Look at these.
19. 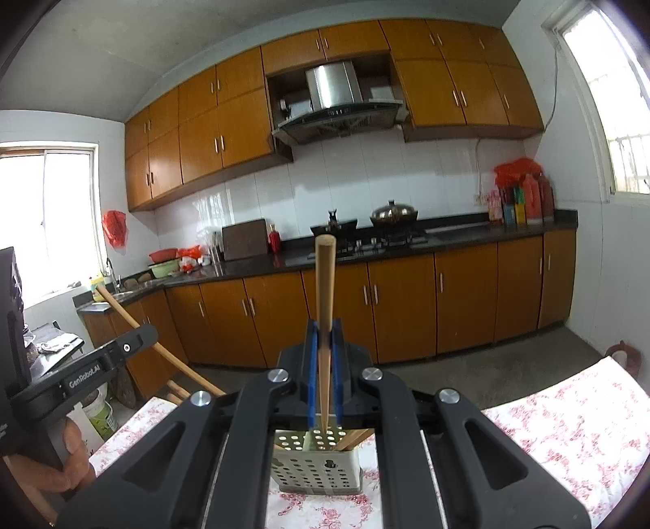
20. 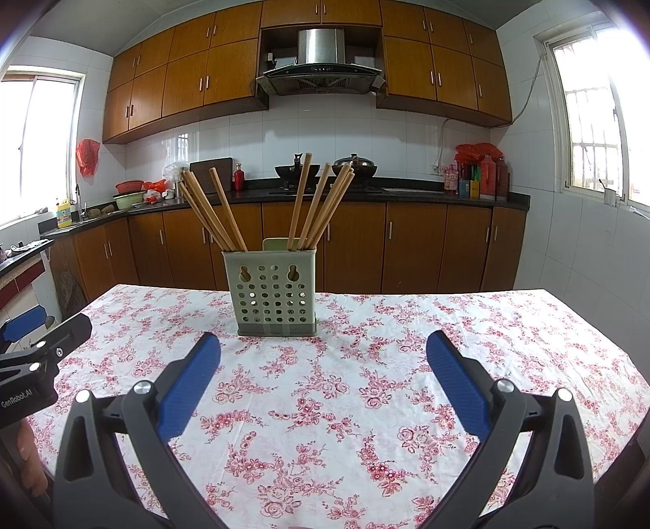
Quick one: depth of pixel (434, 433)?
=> 0.20 m
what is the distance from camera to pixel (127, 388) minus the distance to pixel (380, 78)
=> -1.11 m
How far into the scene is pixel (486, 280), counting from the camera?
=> 1.60 m
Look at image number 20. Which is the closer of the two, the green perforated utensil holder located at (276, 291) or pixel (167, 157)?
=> the green perforated utensil holder located at (276, 291)
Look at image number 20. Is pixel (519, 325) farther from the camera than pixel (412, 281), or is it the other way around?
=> pixel (412, 281)
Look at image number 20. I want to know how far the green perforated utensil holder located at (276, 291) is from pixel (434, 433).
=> 0.28 m
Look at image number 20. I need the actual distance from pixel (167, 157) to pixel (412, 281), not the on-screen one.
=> 2.37 m
